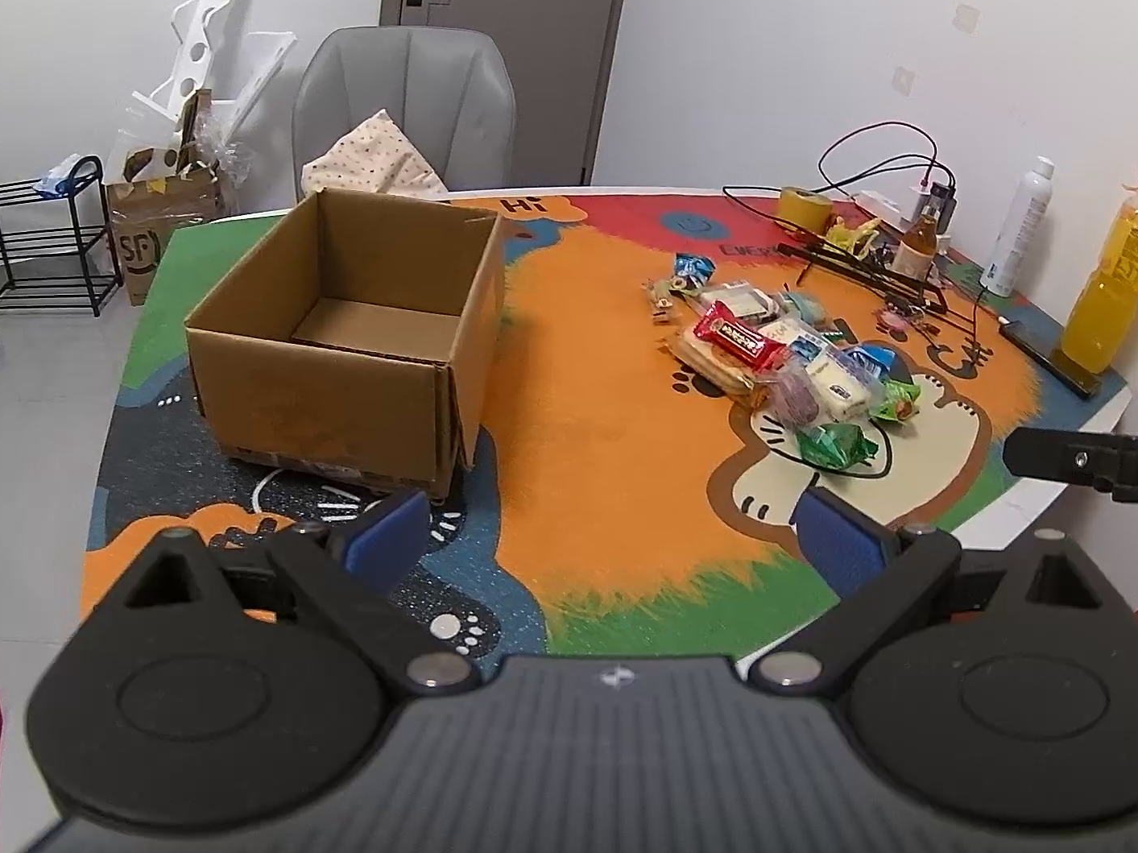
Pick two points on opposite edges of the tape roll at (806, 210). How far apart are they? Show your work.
Actual size ~ 8.0 cm
Edges: (778, 199), (829, 218)
Apparent size = sqrt((829 - 778)**2 + (218 - 199)**2) = 54 px
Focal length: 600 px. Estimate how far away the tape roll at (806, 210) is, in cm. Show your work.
Distance from the camera = focal length * actual size / apparent size = 600 * 8.0 / 54 = 88.9 cm
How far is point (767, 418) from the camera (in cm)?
46.5
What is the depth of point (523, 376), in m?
0.454
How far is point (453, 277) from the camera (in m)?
0.473
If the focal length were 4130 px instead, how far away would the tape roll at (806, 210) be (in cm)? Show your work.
Distance from the camera = focal length * actual size / apparent size = 4130 * 8.0 / 54 = 611.9 cm
